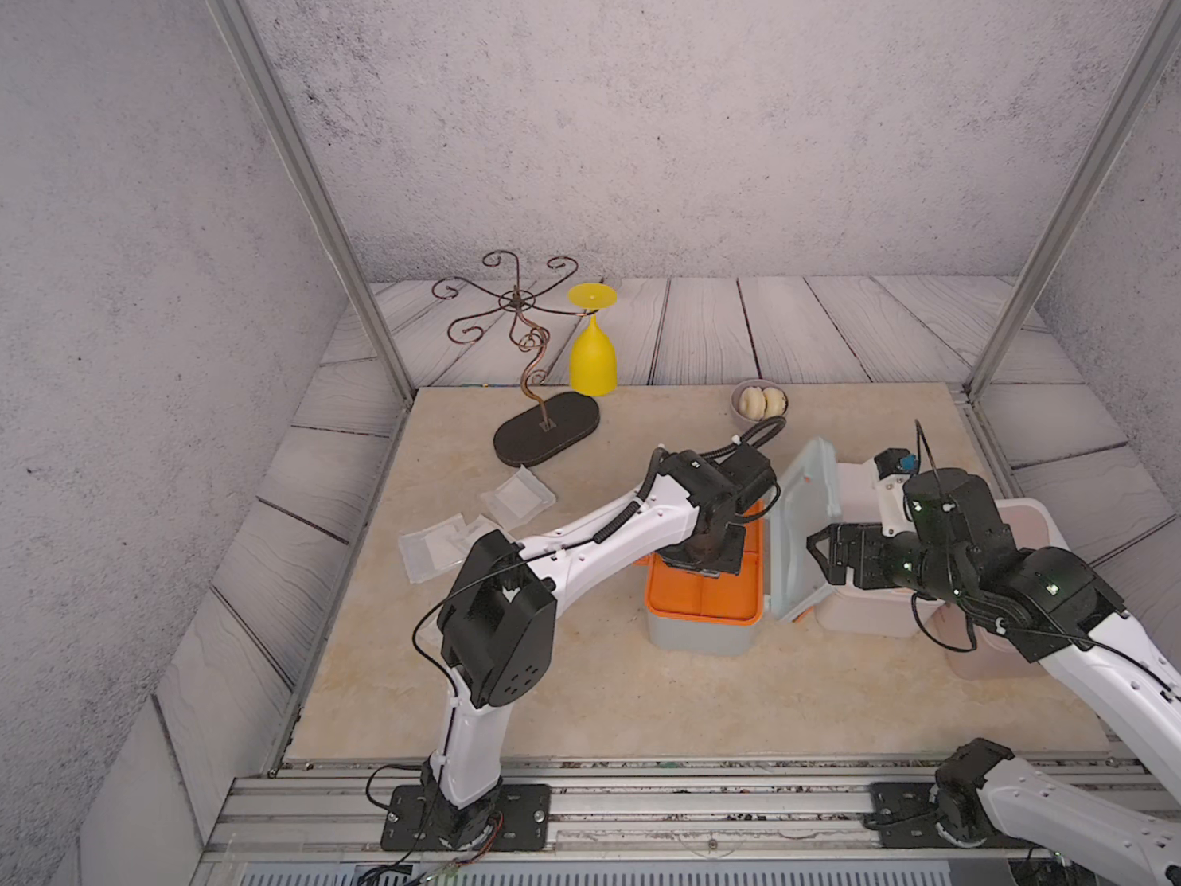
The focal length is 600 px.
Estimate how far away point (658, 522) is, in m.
0.567
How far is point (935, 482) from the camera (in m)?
0.541
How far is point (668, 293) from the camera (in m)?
1.105
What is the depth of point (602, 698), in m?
0.849
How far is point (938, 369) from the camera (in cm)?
124.2
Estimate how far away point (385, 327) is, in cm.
114.4
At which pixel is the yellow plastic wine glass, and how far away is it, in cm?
(593, 353), 96.5 cm
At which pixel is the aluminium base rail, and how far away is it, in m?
(672, 810), 0.762 m
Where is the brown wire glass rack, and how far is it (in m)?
(527, 431), 1.150 m
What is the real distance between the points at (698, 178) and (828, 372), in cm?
50.1
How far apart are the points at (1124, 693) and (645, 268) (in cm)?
87.3
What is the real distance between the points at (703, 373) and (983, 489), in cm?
78.1
